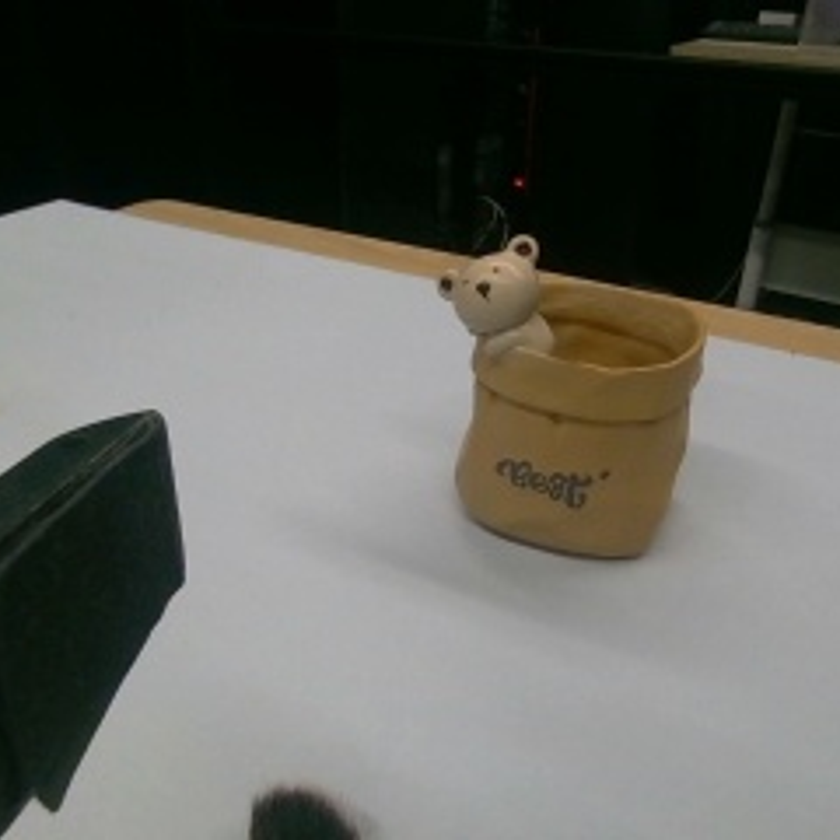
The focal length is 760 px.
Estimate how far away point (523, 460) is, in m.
0.253
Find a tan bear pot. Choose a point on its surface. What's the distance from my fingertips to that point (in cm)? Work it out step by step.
Where the fingertips would meet: pixel (541, 463), depth ≈ 11.2 cm
Tan bear pot: pixel (579, 432), depth ≈ 24.0 cm
Forward = object depth − fingertip depth = 24.0 − 11.2 = 12.8 cm
Right of the fingertips ≈ 2.2 cm
Down from the fingertips ≈ -0.2 cm
Distance = √(forward² + right² + down²) = √(12.8² + 2.2² + (-0.2)²) = 13.0 cm
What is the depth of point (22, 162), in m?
1.299
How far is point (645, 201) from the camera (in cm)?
167.1
